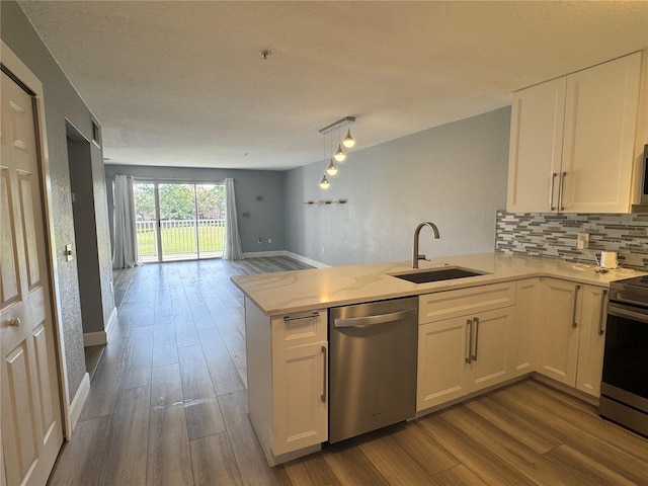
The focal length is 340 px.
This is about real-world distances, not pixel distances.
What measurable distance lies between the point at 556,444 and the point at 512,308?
2.75ft

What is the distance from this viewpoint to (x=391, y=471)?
1763mm

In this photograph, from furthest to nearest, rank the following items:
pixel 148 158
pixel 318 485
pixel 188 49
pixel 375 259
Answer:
1. pixel 148 158
2. pixel 375 259
3. pixel 188 49
4. pixel 318 485

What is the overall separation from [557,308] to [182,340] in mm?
3326

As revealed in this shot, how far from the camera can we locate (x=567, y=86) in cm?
246

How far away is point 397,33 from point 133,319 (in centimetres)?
417

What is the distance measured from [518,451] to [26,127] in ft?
10.1

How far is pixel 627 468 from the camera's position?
1753 millimetres

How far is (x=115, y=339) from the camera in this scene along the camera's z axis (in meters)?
3.54

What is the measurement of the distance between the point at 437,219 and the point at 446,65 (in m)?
2.16

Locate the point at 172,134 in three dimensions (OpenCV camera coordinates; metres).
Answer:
(-1.98, -1.42, 4.47)

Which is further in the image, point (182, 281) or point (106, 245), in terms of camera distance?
point (182, 281)

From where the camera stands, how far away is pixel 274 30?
6.07 feet

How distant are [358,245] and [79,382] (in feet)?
14.2

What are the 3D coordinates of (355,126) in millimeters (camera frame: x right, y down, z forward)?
(374, -1370, 4004)

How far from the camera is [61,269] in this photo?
2.18 m

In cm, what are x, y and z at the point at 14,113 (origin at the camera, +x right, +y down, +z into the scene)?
(-141, -59, 156)

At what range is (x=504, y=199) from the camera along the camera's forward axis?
336cm

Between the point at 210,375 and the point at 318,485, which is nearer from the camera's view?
the point at 318,485

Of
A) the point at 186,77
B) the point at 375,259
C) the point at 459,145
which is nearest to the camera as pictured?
the point at 186,77

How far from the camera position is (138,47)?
2033mm

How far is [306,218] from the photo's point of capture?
811 centimetres

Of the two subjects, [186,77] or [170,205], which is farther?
[170,205]
